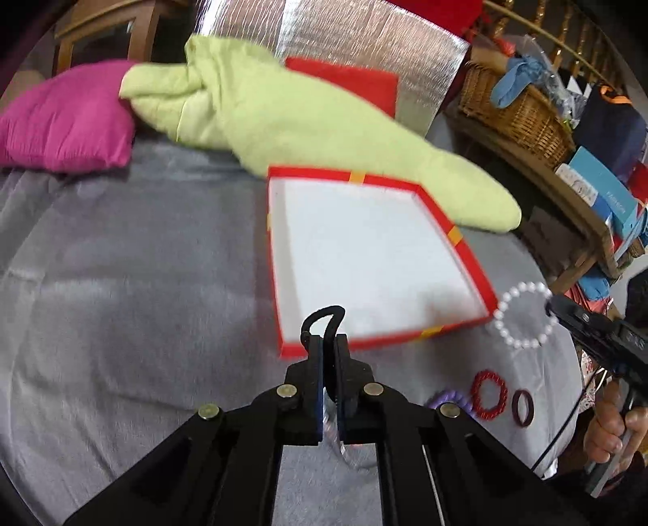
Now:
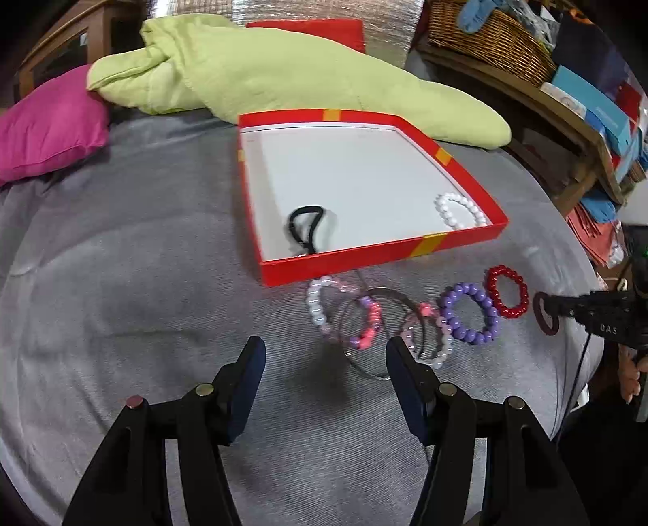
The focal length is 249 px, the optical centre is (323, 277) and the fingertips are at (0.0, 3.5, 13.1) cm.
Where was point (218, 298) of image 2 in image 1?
[233, 382]
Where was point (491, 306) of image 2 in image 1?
[471, 411]
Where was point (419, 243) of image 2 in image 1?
[419, 335]
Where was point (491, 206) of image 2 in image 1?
[489, 297]
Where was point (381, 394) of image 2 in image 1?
[365, 482]
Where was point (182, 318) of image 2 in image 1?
[194, 395]
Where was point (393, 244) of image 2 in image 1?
[396, 337]
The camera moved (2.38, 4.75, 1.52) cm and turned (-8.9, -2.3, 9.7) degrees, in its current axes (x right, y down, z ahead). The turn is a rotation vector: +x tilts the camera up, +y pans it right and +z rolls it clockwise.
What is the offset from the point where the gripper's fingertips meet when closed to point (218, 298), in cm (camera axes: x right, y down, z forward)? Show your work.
Match in image 1: (233, 382)
Lens distortion: too large to triangulate
Estimated depth ≈ 16.3 cm
Right of the camera ≈ -7.3 cm
Down from the camera ≈ 1.5 cm
Offset = (right, down, depth) − fingertips = (-7.3, 1.5, 16.3) − (0.0, 3.5, 13.1) = (-7.3, -2.0, 3.2) cm
Between the fingers? no
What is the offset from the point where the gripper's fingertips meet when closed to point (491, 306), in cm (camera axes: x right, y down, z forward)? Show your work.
Match in image 1: (471, 411)
Lens distortion: too large to triangulate
Estimated depth ≈ 18.0 cm
Right of the camera ≈ 14.6 cm
Down from the camera ≈ 2.6 cm
Offset = (right, down, depth) − fingertips = (14.6, 2.6, 18.0) − (0.0, 3.5, 13.1) = (14.6, -0.9, 4.9) cm
Between the fingers? no
